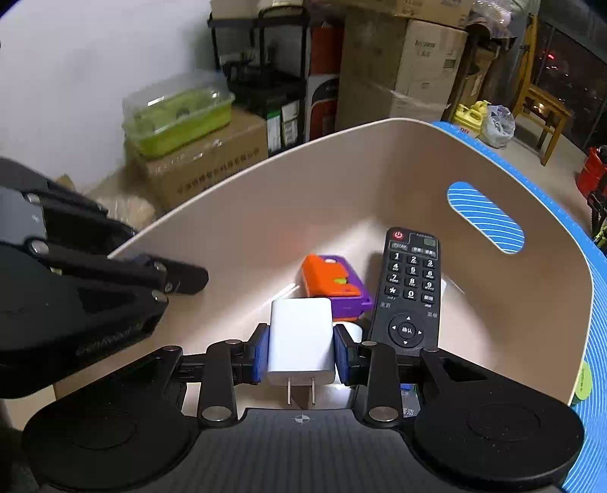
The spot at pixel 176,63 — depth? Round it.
79 centimeters
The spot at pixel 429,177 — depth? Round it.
22 centimeters
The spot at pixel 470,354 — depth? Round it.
22 centimeters
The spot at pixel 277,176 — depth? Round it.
17 centimeters
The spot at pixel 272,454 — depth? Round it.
5 centimeters
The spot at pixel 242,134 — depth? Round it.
80 centimeters
